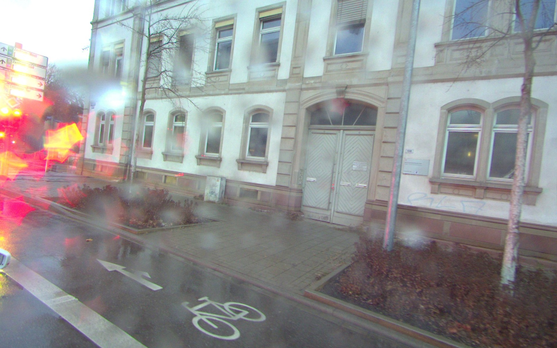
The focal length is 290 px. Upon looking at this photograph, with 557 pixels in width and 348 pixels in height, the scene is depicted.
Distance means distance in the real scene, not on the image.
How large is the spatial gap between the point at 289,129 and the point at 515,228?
699cm

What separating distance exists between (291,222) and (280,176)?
1.91 m

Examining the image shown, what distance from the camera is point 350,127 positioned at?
31.8ft

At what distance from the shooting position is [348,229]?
8.70m

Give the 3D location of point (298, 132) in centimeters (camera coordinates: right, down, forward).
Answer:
(66, -169, 1025)

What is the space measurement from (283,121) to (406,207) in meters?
5.06

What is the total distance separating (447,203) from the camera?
776cm

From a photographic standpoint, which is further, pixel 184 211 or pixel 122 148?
pixel 122 148

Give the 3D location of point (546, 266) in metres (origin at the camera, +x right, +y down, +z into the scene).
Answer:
(6.12, 1.87, 6.56)

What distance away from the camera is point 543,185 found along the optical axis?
22.2 ft

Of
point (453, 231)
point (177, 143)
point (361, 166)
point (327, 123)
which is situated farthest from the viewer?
point (177, 143)

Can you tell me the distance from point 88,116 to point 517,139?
828 inches

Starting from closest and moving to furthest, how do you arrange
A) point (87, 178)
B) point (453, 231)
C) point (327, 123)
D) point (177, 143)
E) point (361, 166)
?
point (453, 231) → point (361, 166) → point (327, 123) → point (177, 143) → point (87, 178)

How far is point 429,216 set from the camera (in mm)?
7910

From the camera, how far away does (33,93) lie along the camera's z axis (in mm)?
14066

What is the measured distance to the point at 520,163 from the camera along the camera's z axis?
23.4 ft

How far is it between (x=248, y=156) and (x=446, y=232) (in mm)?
7328

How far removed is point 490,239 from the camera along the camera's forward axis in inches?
284

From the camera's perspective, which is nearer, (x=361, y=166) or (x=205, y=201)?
(x=361, y=166)

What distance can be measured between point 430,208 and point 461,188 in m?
0.91

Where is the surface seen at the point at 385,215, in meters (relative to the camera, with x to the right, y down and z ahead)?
(3.14, 0.97, 8.47)

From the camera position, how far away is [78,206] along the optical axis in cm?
796
